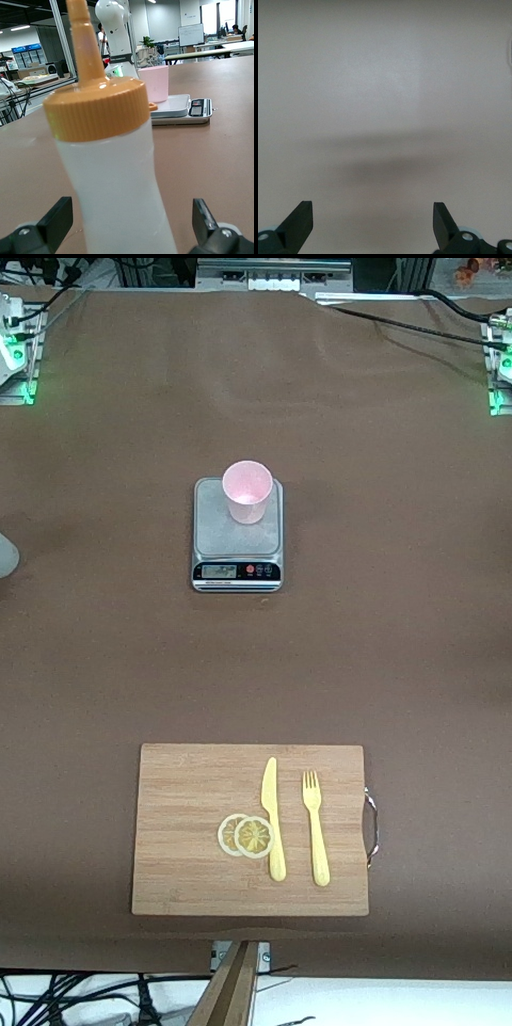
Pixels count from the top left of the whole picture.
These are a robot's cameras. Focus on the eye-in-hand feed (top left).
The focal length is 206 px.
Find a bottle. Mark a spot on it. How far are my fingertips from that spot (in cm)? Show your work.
Where the fingertips would meet: at (134, 202), depth ~ 16.4 cm
Bottle: at (110, 175), depth ~ 9.7 cm
Forward = object depth - fingertip depth = 9.7 - 16.4 = -6.7 cm
Right of the fingertips ~ -0.7 cm
Down from the fingertips ~ -3.7 cm
Total distance = sqrt(forward**2 + right**2 + down**2) = sqrt((-6.7)**2 + (-0.7)**2 + (-3.7)**2) = 7.7 cm
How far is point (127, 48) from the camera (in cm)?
101.9
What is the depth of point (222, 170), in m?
0.289
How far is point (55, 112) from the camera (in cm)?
8.7
